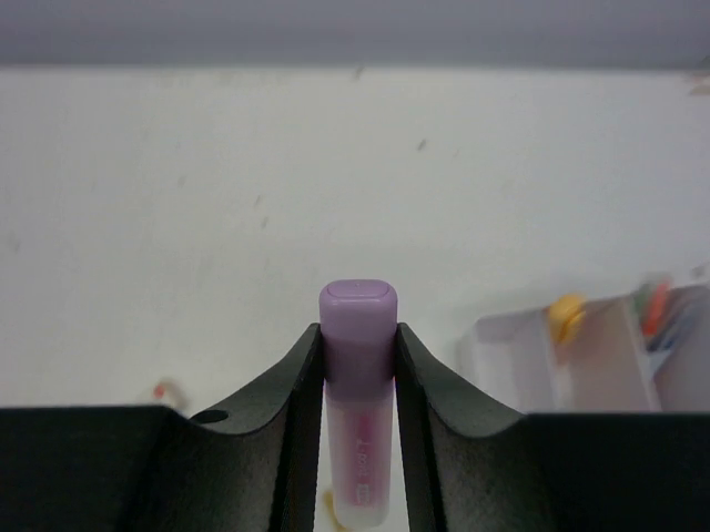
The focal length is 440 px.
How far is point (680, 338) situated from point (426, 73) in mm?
385

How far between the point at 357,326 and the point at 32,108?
1.921ft

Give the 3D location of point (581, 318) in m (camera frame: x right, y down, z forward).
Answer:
(0.148, 0.031, 0.294)

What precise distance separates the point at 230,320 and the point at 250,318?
0.02 meters

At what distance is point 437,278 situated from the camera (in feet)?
1.39

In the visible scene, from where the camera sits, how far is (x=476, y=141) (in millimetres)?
479

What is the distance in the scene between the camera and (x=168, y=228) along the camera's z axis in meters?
0.45

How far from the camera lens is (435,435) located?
6.2cm

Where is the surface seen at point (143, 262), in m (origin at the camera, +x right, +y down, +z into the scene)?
(-0.222, -0.011, 0.437)

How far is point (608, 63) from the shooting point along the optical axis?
525 millimetres

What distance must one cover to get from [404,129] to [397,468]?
1.140 feet

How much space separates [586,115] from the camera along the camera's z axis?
488 mm

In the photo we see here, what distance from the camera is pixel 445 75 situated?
51.3cm

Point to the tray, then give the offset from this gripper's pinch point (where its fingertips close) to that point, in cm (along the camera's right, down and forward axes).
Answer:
[501,353], offset (12.5, 5.4, 24.2)

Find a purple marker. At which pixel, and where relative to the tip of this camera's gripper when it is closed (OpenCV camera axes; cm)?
[357, 316], offset (0.0, -0.5, -2.0)

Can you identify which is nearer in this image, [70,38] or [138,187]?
[138,187]

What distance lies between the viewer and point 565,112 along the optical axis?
1.609 feet

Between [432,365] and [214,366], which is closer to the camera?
[432,365]

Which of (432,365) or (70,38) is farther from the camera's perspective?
(70,38)
